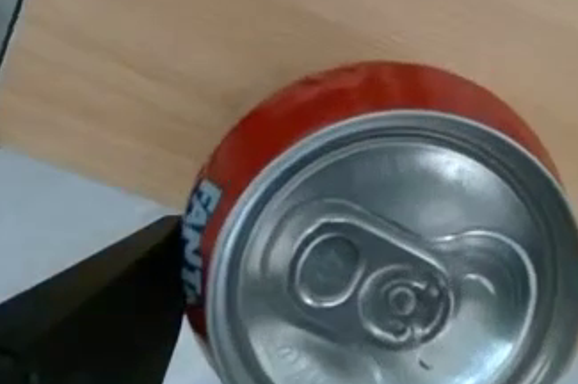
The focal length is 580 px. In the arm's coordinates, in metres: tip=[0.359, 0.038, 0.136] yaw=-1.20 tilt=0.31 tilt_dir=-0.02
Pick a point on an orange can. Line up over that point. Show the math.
Orange can: pixel (386, 274)
Going straight down, the gripper lands at: (389, 249)
Error right in the picture ≈ -0.005 m
Error up in the picture ≈ 0.002 m
Picture right, in the arm's axes = (cos(yaw), sin(yaw)) = (cos(-1.20), sin(-1.20)) = (0.362, -0.932)
Picture up, in the arm's axes = (-sin(yaw), cos(yaw)) = (0.932, 0.362)
Move = error right × picture right + error up × picture up = -0.005 × (0.362, -0.932) + 0.002 × (0.932, 0.362) = (0.000, 0.005) m
New position = tip + move = (0.359, 0.038) + (0.000, 0.005) = (0.359, 0.043) m
Length of the move = √(0.000² + 0.005²) = 0.005 m
Lined up to begin with (within 0.02 m)? 0.005 < 0.02, so yes
